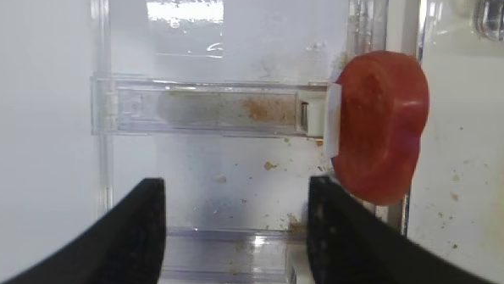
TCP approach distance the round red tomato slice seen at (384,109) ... 9cm.
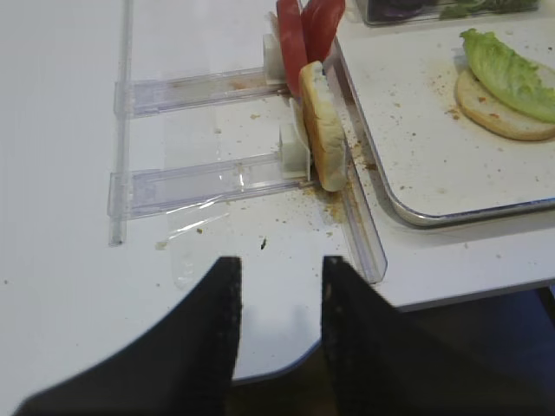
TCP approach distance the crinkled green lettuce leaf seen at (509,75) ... 24cm.
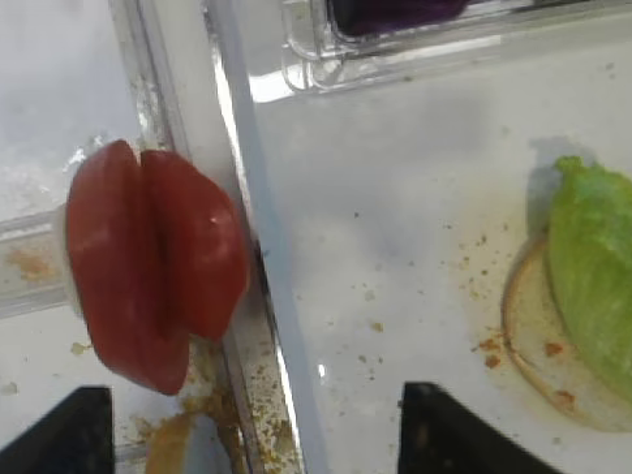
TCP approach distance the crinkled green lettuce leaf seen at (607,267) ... 10cm.
